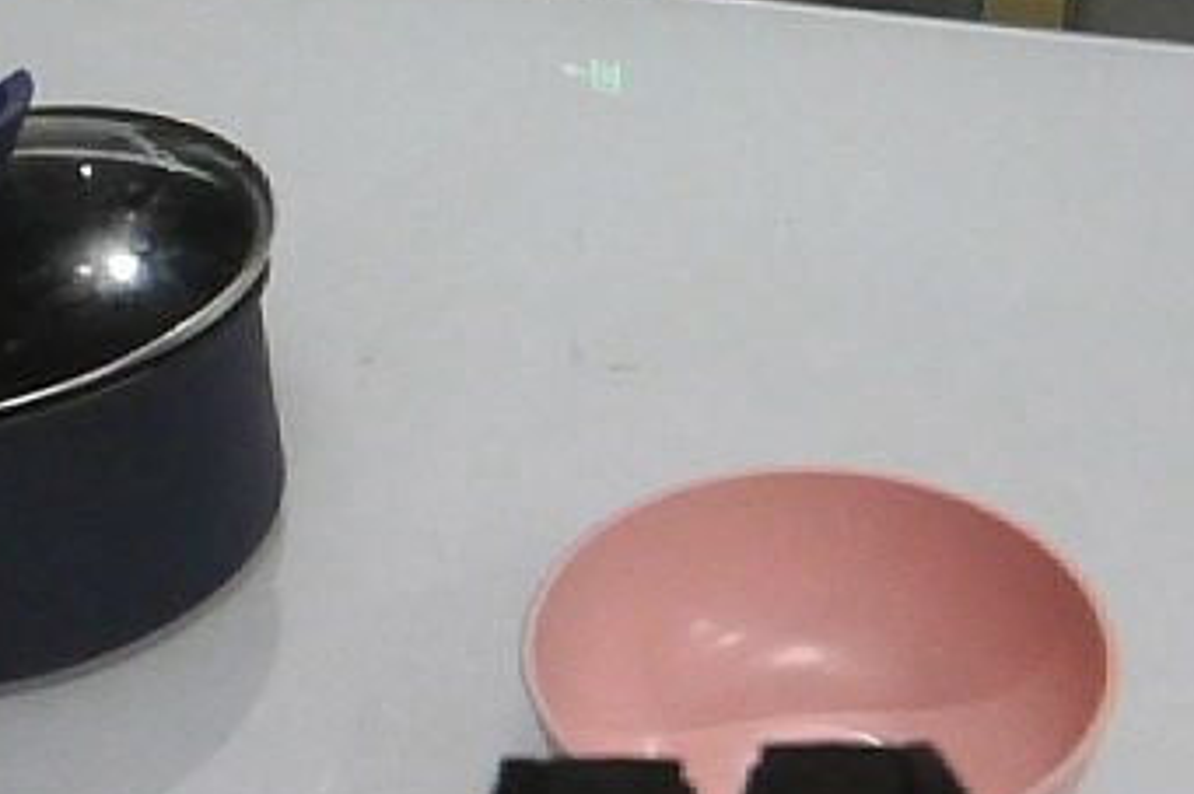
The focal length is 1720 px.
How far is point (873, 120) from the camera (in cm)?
79.8
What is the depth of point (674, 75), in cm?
85.3
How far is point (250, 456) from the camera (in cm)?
48.8
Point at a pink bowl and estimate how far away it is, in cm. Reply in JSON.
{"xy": [786, 606], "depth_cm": 45.3}
